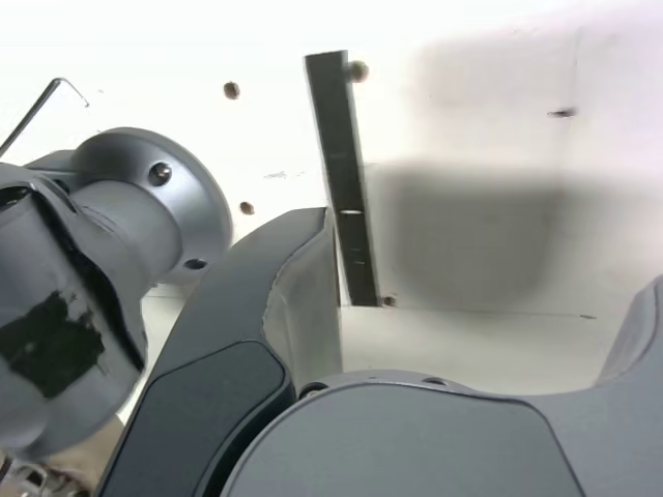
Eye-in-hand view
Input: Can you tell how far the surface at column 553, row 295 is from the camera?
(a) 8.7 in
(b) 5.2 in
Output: a
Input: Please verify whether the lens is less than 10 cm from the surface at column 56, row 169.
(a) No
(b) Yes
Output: a
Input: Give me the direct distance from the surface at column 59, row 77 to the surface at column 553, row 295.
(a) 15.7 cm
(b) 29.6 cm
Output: b
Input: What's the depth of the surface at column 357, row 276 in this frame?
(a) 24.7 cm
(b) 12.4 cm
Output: a
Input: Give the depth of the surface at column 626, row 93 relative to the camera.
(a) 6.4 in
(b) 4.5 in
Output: a
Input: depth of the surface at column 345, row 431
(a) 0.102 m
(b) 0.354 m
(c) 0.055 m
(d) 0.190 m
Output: c
